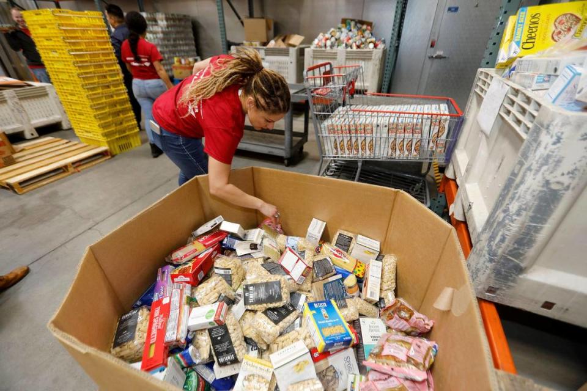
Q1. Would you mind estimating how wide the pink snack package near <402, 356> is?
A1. 120 millimeters

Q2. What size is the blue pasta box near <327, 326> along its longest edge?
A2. 171 millimeters

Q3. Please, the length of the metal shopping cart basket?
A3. 775 millimeters

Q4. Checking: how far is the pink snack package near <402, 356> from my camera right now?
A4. 871 millimeters

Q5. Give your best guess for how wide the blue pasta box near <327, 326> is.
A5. 114 millimeters

